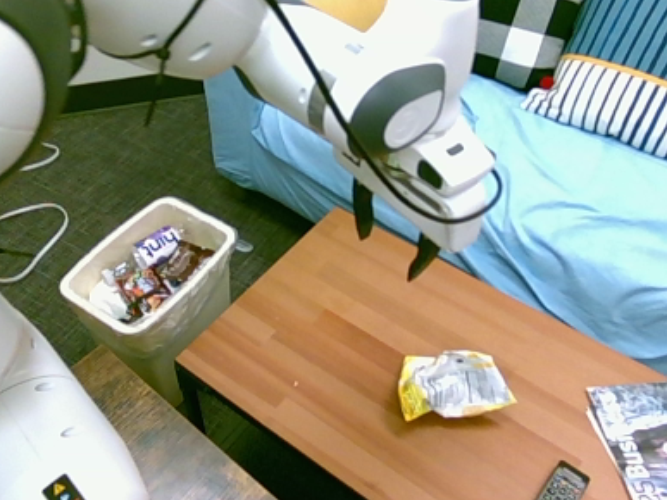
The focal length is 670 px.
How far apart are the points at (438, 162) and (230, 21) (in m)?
0.328
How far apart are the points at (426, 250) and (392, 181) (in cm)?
8.6
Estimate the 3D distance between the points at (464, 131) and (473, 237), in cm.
10.8
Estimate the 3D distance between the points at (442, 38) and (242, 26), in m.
0.252
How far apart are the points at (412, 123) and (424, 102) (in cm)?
2.0
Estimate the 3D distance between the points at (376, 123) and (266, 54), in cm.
12.1
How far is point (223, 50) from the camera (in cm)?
38.0
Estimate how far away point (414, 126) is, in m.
0.572
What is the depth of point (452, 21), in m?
0.559
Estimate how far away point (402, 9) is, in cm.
55.6
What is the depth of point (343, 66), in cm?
54.8
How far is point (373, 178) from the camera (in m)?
0.754
